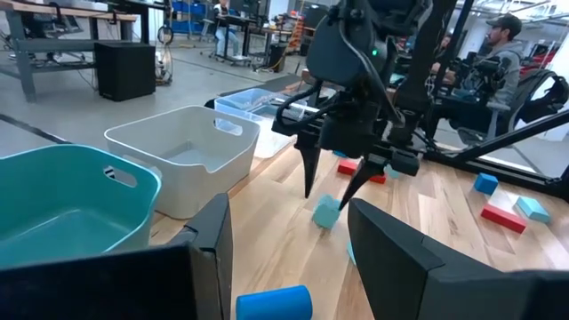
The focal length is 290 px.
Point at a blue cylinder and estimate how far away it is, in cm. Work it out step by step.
Pixel: (283, 303)
Edge pixels: (236, 302), (311, 302)
Apparent size = 311 − 236 = 75 px
Actual size ≈ 6.3 cm
Depth = focal length × actual size ÷ apparent size = 290 × 6.3 ÷ 75 = 24.4 cm
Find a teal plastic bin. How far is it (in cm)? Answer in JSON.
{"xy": [76, 214], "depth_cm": 31.6}
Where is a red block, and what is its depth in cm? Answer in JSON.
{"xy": [504, 218], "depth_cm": 46.6}
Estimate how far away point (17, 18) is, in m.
2.409
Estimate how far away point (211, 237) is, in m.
0.069
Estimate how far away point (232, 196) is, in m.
0.412
